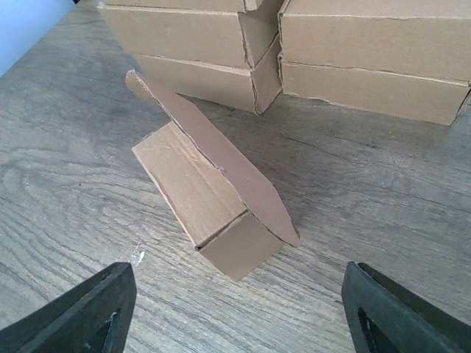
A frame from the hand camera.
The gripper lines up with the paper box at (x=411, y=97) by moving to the right.
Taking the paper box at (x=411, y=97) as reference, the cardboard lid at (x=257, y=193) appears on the left side in the photo.
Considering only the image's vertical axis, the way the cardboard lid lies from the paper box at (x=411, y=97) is down.
